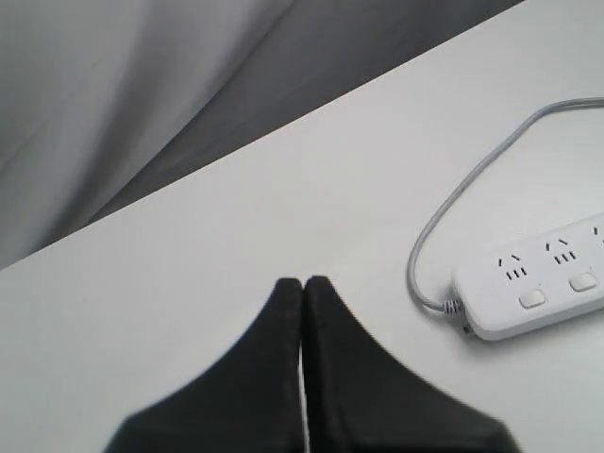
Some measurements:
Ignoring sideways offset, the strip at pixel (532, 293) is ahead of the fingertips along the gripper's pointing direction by 25 centimetres.
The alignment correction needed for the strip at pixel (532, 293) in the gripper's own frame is 20 centimetres right and 14 centimetres down.
